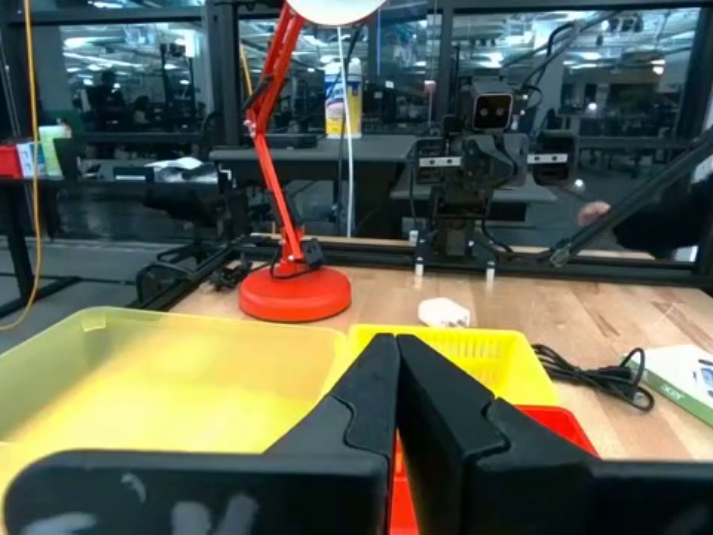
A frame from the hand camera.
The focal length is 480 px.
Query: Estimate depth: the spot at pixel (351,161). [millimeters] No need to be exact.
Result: The spot at pixel (351,161) sits about 1056 mm away.
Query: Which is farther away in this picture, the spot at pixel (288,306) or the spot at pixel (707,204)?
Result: Looks like the spot at pixel (707,204).
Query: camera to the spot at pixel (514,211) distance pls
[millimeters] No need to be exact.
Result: Roughly 1007 mm.
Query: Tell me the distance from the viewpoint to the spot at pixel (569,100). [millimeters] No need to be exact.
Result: That's 3088 mm.
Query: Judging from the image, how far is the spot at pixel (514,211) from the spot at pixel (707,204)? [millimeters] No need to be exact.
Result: Just about 343 mm.
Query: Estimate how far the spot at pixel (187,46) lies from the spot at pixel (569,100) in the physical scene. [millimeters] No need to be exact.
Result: Around 2464 mm, point to point.
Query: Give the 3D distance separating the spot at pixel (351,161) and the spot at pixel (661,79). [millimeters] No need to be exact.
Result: 2813 mm or so.
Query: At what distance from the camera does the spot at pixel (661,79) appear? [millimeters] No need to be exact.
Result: Approximately 2966 mm.
